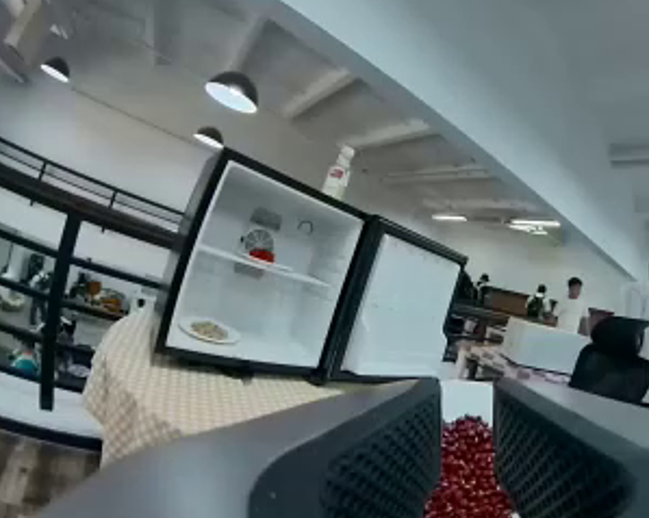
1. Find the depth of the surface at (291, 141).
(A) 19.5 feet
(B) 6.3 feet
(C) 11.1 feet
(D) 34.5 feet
(A)
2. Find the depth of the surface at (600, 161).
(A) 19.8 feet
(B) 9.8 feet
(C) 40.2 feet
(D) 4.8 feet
(B)
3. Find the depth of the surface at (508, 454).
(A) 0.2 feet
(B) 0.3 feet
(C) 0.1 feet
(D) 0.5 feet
(B)
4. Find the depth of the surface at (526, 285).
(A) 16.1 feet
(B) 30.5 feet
(A)
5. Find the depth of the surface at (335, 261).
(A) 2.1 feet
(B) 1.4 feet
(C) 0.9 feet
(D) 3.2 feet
(D)
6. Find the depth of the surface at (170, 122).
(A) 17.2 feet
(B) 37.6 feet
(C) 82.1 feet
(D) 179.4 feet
(A)
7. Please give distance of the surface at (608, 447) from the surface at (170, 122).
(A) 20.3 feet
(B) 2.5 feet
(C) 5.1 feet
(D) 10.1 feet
(A)
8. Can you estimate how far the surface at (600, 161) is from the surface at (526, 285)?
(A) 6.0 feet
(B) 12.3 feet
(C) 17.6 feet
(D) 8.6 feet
(D)
